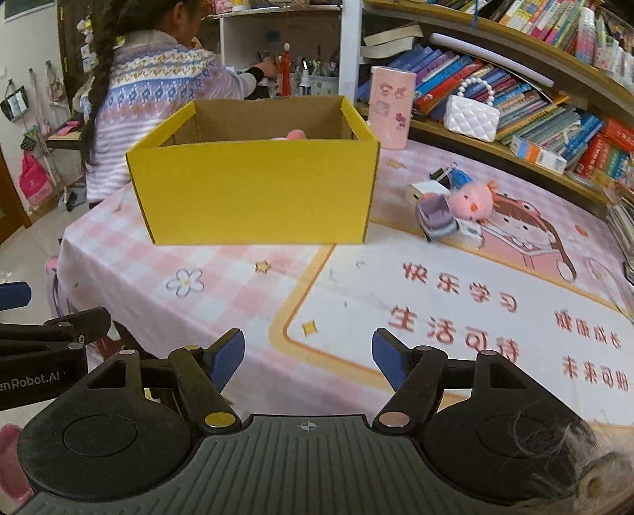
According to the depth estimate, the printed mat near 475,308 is 10.0 inches from the camera.
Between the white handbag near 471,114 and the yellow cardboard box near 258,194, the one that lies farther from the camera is the white handbag.
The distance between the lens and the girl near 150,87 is 15.1 inches.
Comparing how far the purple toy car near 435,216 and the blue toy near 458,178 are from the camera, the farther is the blue toy.
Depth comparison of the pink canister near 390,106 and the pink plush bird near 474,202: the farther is the pink canister.
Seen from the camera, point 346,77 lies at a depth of 22.5 inches.
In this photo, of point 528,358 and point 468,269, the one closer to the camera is point 528,358.
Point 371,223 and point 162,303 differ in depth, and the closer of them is point 162,303.
